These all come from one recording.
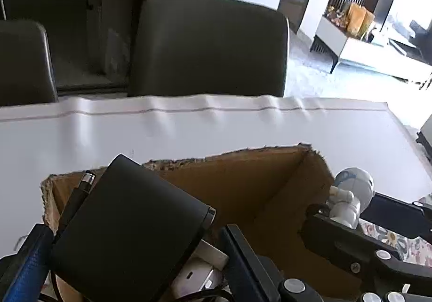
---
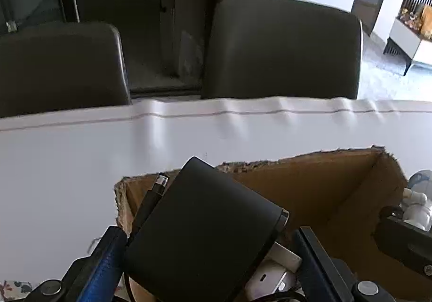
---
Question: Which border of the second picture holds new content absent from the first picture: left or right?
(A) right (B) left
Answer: B

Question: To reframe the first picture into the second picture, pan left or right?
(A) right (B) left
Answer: B

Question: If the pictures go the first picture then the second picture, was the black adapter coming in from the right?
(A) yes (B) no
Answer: B

